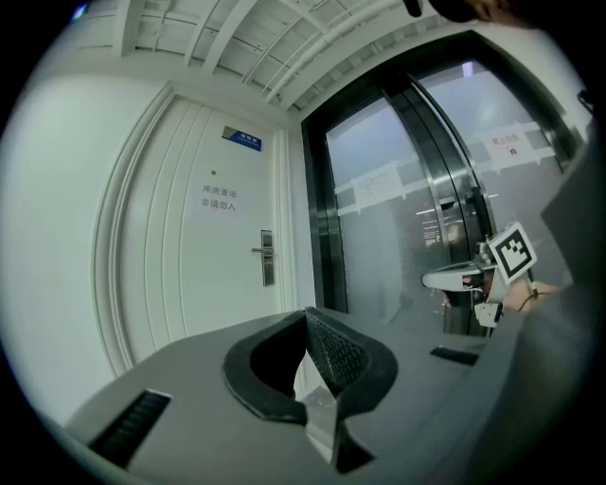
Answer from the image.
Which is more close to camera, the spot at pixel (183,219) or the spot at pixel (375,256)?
It's the spot at pixel (183,219).
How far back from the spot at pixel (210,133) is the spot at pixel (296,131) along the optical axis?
57.9 centimeters more distance.
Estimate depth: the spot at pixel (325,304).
96.2 centimeters or so.
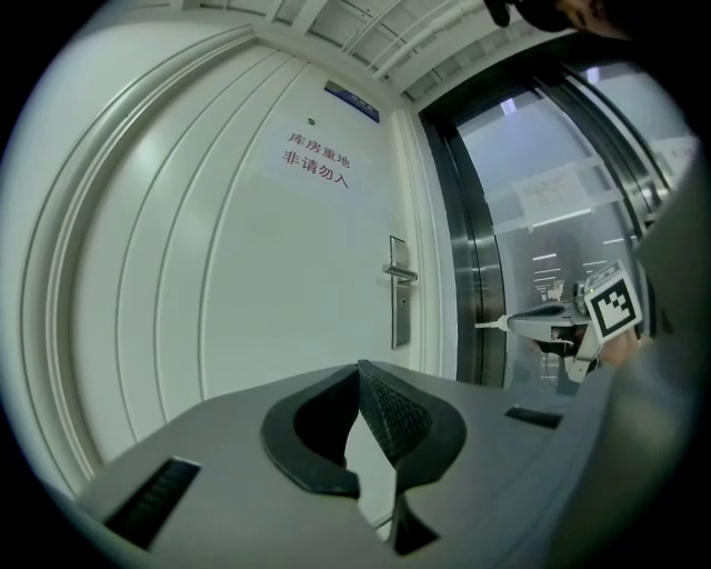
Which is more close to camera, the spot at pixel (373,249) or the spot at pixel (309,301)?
It's the spot at pixel (309,301).
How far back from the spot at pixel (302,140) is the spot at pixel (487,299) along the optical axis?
30.9 centimeters more distance.
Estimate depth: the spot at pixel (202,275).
21.6 centimeters or so.
